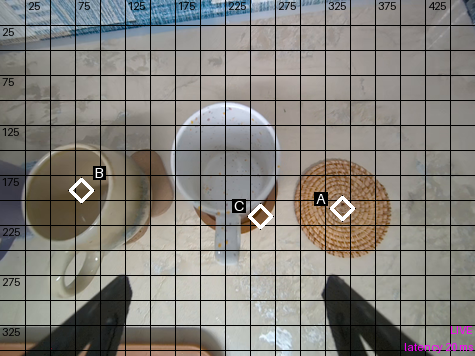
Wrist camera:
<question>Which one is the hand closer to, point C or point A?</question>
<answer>Point C.</answer>
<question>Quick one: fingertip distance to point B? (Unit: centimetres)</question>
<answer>~21.7 cm.</answer>
